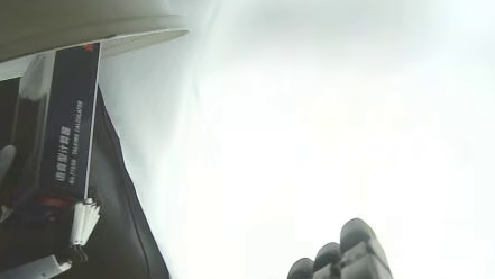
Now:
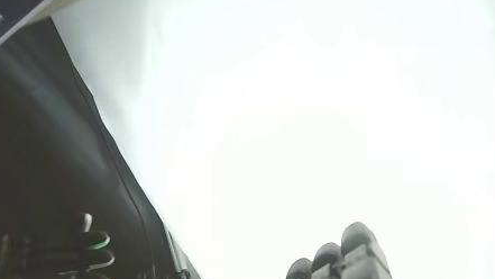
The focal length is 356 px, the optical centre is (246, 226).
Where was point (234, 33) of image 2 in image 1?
[272, 106]
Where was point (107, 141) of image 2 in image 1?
[124, 179]
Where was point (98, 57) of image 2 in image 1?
[131, 105]
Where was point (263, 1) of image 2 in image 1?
[305, 82]
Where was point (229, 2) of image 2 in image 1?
[271, 77]
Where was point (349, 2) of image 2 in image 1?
[393, 97]
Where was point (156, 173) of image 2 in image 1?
[170, 224]
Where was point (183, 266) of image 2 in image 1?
out of view
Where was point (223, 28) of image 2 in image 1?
[262, 100]
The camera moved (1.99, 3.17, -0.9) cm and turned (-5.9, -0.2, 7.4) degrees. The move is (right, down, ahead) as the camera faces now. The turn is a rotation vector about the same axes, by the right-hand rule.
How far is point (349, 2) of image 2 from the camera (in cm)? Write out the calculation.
Match in image 1: (393, 97)
Lens distortion: too large to triangulate
Depth: about 26.8 cm
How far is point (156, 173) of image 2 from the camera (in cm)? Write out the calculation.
Match in image 1: (170, 224)
Lens distortion: small
Corrected for the turn = (170, 224) rotated by (5.9, 0.2, -7.4) degrees = (169, 197)
Parallax in y = 197 - 173 = 24 px
Pixels from centre = 197 - 226 = -29 px
Depth = (focal length * move down - pixels from centre * move ahead) / parallax = (356 * 3.17 - (-29) * (-0.9)) / 24 = (1128.52 - 26.1) / 24 = 1102.42 / 24 = 45.9 cm
